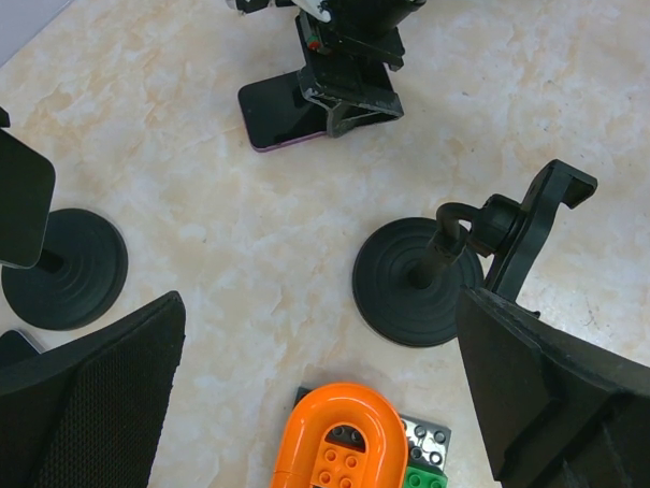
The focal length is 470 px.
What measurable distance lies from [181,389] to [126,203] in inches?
7.15

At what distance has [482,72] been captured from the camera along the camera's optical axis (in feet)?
1.492

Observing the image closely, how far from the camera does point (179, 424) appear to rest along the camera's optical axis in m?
0.390

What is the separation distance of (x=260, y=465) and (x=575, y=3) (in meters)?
0.535

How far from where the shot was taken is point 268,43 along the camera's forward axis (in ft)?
1.562

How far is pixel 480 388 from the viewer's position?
5.05 inches

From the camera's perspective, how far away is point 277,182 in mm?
438

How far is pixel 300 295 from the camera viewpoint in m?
0.412

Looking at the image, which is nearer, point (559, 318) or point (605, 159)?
point (559, 318)

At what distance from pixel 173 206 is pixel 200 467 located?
229 mm

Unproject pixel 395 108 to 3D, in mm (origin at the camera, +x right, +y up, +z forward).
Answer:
(57, 110, 376)

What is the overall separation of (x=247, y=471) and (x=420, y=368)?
16.5cm

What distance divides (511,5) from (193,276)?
0.418 metres

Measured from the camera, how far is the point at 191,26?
487mm

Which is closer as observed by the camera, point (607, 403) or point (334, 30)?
point (607, 403)

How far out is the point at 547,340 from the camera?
102 millimetres

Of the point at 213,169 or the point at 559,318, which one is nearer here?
the point at 559,318

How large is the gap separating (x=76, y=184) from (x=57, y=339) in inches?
5.81

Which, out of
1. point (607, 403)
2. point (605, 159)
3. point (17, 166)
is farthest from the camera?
point (605, 159)

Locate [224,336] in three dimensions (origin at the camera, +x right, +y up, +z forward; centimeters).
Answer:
(-8.8, -8.1, 40.6)

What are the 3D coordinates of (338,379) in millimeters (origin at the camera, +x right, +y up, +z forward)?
(12, -115, 392)

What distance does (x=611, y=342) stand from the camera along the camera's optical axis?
15.25 inches

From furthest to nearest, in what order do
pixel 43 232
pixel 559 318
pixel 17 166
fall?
pixel 559 318 → pixel 43 232 → pixel 17 166
